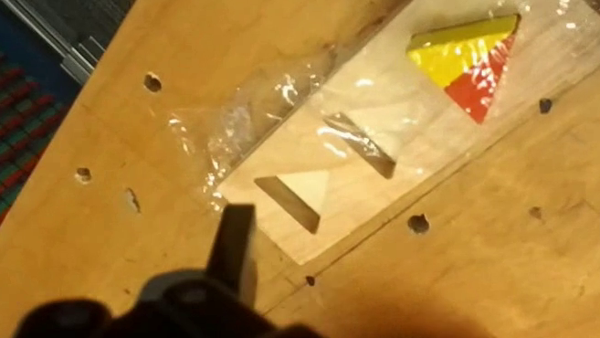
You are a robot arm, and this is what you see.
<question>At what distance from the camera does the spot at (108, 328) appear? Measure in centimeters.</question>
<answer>10.8 cm.</answer>
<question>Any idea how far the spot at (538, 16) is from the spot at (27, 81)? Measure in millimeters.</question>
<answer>1302 mm.</answer>
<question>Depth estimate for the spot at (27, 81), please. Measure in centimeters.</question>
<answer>134.3 cm.</answer>
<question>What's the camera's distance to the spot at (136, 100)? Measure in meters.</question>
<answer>0.307 m.</answer>
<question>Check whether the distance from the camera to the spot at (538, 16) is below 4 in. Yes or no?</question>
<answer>No.</answer>
